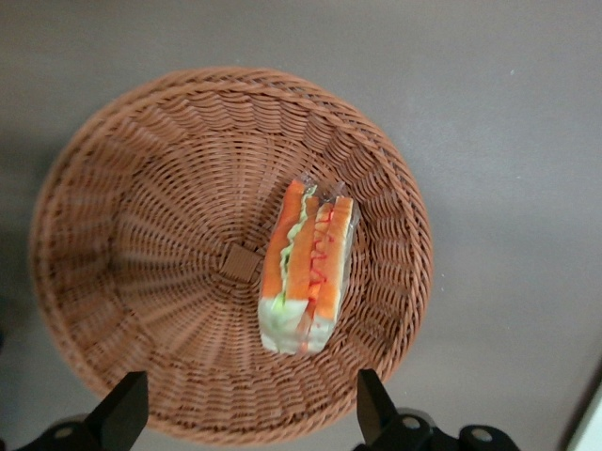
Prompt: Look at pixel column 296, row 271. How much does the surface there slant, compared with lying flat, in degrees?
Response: around 40 degrees

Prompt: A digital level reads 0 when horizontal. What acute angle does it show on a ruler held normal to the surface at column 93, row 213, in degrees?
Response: around 32 degrees

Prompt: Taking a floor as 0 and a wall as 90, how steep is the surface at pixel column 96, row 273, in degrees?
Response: around 58 degrees

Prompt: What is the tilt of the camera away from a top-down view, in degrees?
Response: around 12 degrees

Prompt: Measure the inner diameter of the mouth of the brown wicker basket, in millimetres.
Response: around 274 millimeters

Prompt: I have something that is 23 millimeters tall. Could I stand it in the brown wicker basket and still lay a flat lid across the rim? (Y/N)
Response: Y

